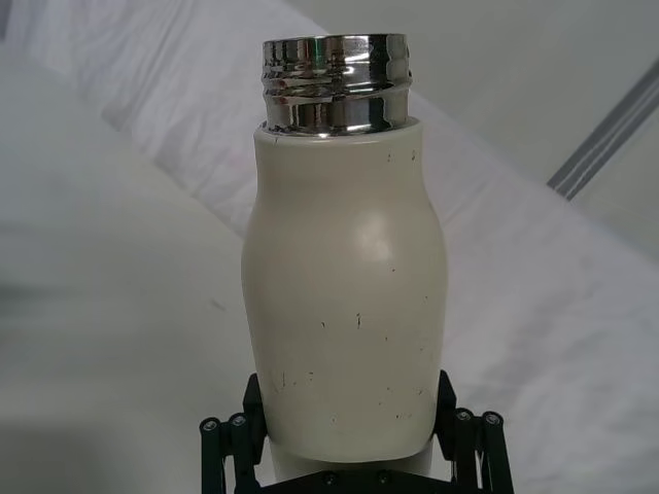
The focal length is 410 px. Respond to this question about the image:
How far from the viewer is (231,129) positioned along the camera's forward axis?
65.1 centimetres

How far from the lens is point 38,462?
223mm

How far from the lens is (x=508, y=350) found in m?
0.568

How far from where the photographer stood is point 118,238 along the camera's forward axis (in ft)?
1.419

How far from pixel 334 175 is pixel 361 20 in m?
0.806

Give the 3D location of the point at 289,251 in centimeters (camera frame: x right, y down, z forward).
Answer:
(-1.2, -0.1, 11.7)

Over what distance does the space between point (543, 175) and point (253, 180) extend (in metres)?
0.515

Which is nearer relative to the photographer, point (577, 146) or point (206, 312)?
point (206, 312)

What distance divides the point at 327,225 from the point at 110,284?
328 millimetres

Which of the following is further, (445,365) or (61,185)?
(445,365)

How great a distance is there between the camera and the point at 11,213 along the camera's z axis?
0.367 m

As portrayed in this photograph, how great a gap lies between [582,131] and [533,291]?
33.8cm

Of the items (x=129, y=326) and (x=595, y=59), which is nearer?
(x=129, y=326)

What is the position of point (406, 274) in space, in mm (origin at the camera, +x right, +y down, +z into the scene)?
(22, 6, 119)

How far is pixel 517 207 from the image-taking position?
1.757ft

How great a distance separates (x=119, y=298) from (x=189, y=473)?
17.0 centimetres

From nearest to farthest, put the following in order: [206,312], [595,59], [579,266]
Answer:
[206,312]
[579,266]
[595,59]

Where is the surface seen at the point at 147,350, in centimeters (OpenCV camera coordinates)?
(-15.2, 8.0, 33.2)

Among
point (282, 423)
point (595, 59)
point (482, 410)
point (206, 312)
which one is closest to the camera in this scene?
point (282, 423)

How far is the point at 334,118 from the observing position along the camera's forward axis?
10.6 centimetres

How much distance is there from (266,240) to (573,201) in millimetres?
751

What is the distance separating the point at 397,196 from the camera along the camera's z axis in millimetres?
116

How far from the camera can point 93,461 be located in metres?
0.239
